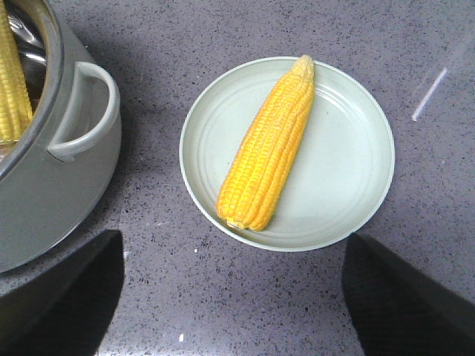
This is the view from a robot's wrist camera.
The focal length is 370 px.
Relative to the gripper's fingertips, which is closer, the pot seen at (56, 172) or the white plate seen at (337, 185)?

The pot

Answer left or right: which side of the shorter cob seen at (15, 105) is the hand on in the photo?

Right

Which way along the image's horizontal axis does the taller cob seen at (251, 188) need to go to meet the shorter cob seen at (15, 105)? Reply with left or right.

Left

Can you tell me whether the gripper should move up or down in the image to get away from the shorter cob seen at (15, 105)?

Down

